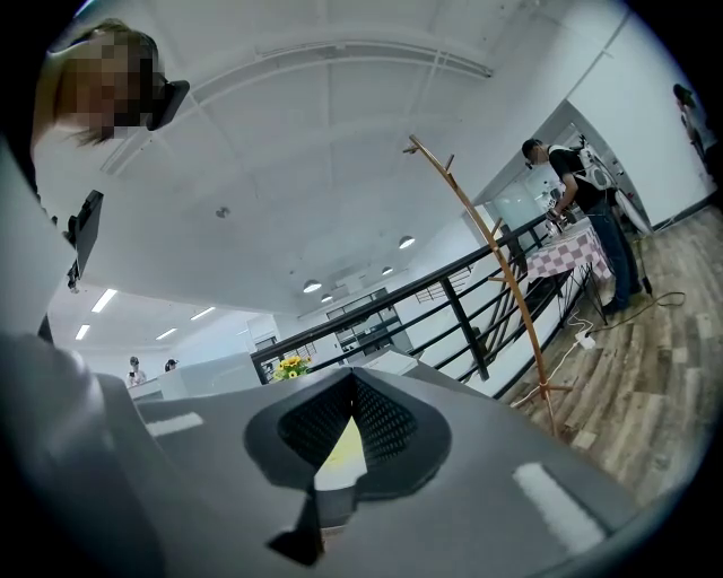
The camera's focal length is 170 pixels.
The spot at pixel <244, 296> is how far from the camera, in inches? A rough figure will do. 142 in.
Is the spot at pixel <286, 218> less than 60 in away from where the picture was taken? No
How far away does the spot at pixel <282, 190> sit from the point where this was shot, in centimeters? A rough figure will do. Roughly 279 cm from the viewpoint.
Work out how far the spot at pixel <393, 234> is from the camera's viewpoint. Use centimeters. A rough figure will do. Around 561 cm.
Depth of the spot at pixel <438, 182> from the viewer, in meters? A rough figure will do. The depth is 3.68 m.
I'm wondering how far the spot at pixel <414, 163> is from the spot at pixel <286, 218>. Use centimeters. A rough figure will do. 323 cm
